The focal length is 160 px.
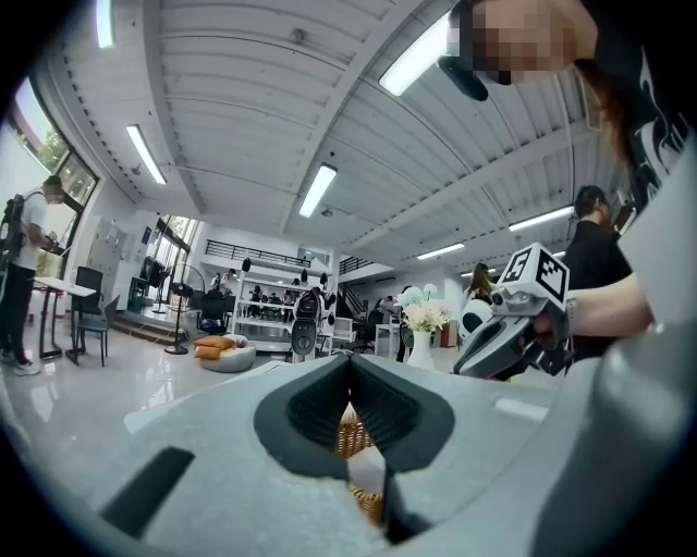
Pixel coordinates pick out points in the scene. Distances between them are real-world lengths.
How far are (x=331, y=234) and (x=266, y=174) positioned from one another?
2.201 metres

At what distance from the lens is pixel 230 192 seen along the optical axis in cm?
249.4

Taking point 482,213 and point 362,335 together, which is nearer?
point 482,213

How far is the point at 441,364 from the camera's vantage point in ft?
10.098

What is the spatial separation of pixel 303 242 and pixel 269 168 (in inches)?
87.72

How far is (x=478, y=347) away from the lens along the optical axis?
17.4 cm

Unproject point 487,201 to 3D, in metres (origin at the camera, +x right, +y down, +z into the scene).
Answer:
(2.398, -1.268, 2.200)

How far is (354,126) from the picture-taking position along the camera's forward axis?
1.450 metres

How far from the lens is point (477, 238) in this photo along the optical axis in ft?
11.190

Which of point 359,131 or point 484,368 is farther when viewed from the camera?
point 359,131

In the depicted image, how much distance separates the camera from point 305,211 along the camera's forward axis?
99.27 inches

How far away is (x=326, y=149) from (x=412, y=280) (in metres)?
4.863

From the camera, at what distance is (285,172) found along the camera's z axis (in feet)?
7.024

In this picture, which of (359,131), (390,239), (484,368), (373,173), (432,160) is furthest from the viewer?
(390,239)

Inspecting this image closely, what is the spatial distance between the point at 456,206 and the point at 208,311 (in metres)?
5.072

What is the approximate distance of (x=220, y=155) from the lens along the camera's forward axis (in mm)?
1672

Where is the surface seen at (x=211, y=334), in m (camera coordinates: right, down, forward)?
(-2.541, 1.113, 2.439)

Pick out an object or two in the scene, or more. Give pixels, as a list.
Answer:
- wicker box (354, 434)
